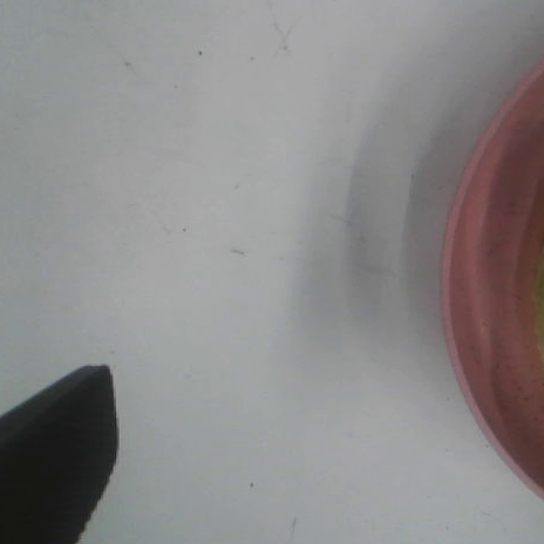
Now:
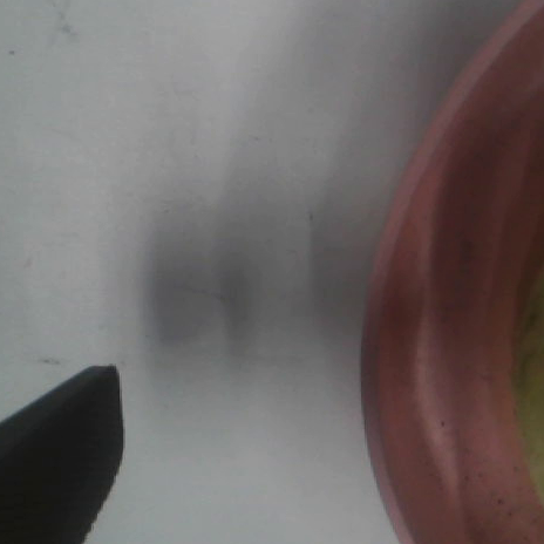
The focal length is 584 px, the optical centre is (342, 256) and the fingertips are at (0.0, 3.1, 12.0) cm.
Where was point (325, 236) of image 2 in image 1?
[420, 191]
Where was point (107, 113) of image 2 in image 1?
[299, 100]
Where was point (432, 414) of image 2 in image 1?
[478, 316]
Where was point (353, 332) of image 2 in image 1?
[433, 257]
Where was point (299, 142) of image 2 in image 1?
[410, 128]
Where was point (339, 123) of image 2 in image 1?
[437, 119]
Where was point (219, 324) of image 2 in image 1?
[345, 240]
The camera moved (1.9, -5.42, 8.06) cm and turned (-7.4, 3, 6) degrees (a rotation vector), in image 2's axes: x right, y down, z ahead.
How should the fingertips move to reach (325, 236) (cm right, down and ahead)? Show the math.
Match in image 1: (420, 191)
Lens distortion: small
With the camera's turn undone = (420, 191) rotated by (7.4, -3, -6) degrees = (379, 107)
Shift in y = 107 − 236 = -129 px
Pixels from centre = 107 − 256 = -149 px
Depth = (focal length × move down − pixels from centre × move ahead) ÷ shift = (584 × (-5.42) − (-149) × 8.06) ÷ (-129) = (-3165.28 − (-1200.94)) ÷ (-129) = -1964.34 ÷ (-129) = 15.2 cm
Right of the camera = (x − centre x) × depth ÷ focal length = (325 − 342) × 15.2 ÷ 584 = -0.4 cm
Down from the camera = (y − centre y) × depth ÷ focal length = (236 − 256) × 15.2 ÷ 584 = -0.5 cm
From the fingertips = (right, down, depth) − fingertips = (-0.4, -0.5, 15.2) − (0.0, 3.1, 12.0) = (-0.4, -3.6, 3.2) cm
Between the fingers? no
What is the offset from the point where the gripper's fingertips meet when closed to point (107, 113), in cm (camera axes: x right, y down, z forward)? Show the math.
Match in image 1: (299, 100)
Lens distortion: small
With the camera's turn undone = (299, 100) rotated by (7.4, -3, -6) degrees = (245, 22)
Shift in x = 245 − 107 = 138 px
Pixels from centre = 245 − 342 = -97 px
Depth = (focal length × move right − pixels from centre × move ahead) ÷ shift = (584 × 1.9 − (-97) × 8.06) ÷ 138 = (1109.6 − (-781.82)) ÷ 138 = 1891.42 ÷ 138 = 13.7 cm
Right of the camera = (x − centre x) × depth ÷ focal length = (107 − 342) × 13.7 ÷ 584 = -5.5 cm
Down from the camera = (y − centre y) × depth ÷ focal length = (113 − 256) × 13.7 ÷ 584 = -3.4 cm
From the fingertips = (right, down, depth) − fingertips = (-5.5, -3.4, 13.7) − (0.0, 3.1, 12.0) = (-5.5, -6.5, 1.7) cm
Between the fingers? no
